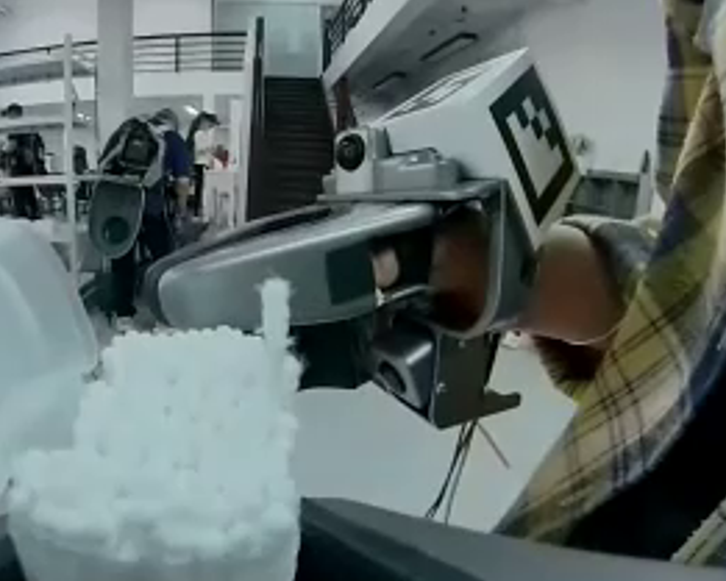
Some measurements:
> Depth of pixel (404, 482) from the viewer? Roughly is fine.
163 centimetres.
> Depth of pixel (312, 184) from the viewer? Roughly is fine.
621 centimetres.
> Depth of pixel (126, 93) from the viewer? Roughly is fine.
259 centimetres.
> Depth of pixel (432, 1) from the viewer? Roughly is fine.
351 centimetres.
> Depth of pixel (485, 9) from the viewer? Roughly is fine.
409 centimetres.
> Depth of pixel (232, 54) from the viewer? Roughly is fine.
775 centimetres.
